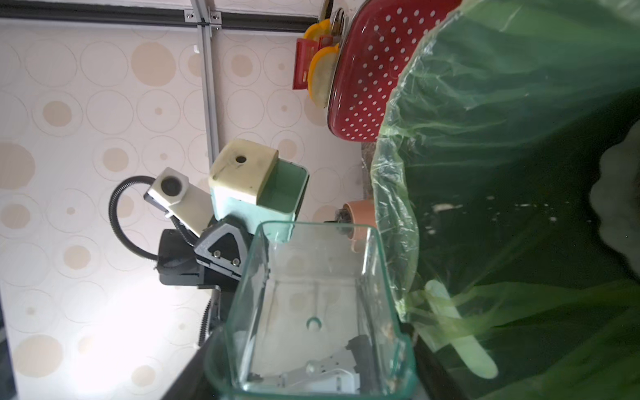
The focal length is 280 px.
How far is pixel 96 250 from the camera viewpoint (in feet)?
2.319

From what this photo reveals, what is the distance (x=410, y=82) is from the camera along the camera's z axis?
170mm

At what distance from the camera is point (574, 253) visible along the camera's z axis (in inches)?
9.44

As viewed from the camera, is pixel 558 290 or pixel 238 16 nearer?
pixel 558 290

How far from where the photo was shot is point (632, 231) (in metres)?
0.240

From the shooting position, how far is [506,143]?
0.718 feet

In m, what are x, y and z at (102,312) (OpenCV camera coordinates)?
(-0.576, 0.274, 0.730)

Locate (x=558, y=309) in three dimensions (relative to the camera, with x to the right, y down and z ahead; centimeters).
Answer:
(16.8, 7.1, 20.3)

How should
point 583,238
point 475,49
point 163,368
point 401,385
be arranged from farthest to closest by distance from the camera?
point 163,368, point 583,238, point 475,49, point 401,385

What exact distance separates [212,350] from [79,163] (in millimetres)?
834

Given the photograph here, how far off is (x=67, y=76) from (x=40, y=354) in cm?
65.3

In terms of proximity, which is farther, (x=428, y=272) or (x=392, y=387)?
(x=428, y=272)

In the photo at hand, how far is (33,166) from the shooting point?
2.121 ft

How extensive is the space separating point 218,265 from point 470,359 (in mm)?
236

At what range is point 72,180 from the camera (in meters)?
0.673

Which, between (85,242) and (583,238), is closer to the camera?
(583,238)

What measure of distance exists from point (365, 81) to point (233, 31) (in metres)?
0.524

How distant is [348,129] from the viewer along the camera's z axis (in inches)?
18.96

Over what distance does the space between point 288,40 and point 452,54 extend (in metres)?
0.740

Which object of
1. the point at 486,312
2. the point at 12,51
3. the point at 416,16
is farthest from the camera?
the point at 12,51

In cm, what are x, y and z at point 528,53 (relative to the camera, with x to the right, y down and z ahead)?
(11.9, -7.9, 15.7)

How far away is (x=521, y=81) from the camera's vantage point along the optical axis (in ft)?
0.593

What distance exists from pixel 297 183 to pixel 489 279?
0.547 feet
